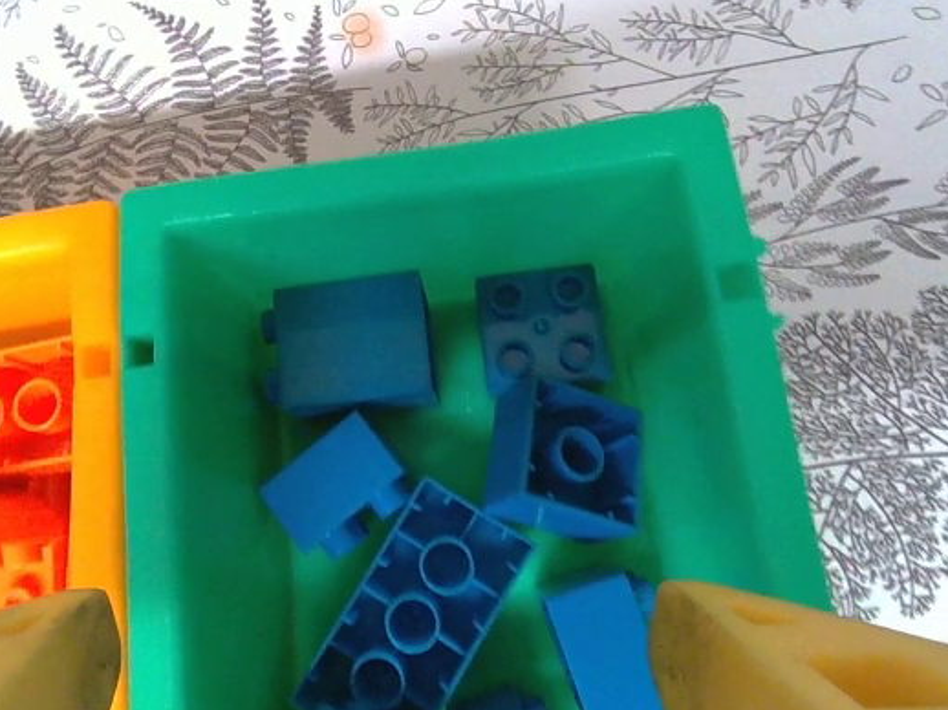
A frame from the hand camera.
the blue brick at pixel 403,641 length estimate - 2 in
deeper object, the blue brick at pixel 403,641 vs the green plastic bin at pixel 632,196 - the blue brick
